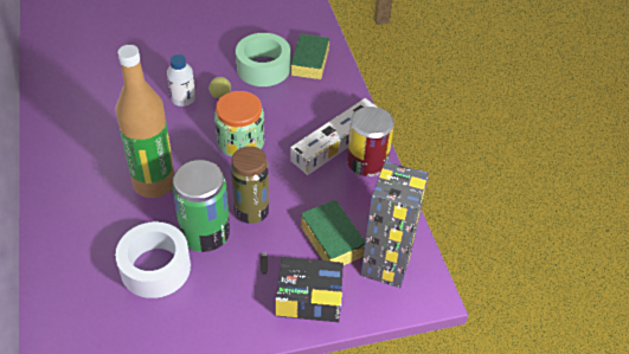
i need the depth for the box at <309, 289>
Give it in mm. Roughly is fine. Digits only. -> 1144
i need the depth for the surface at <404, 191>
Give it in mm. Roughly is fine. Digits only. -> 1072
i need the depth for the surface at <326, 268>
Give it in mm. Roughly is fine. Digits only. -> 1169
i need the depth for the surface at <305, 263>
Give it in mm. Roughly is fine. Digits only. -> 1173
i need the depth for the surface at <563, 130>
Give it in mm. Roughly is fine. Digits only. -> 2739
